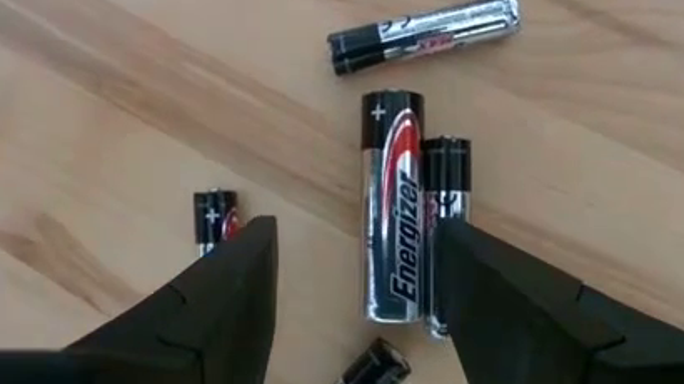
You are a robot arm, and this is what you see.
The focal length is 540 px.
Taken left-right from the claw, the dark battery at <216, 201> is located 3 cm left.
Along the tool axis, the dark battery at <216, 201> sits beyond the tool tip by 2 cm.
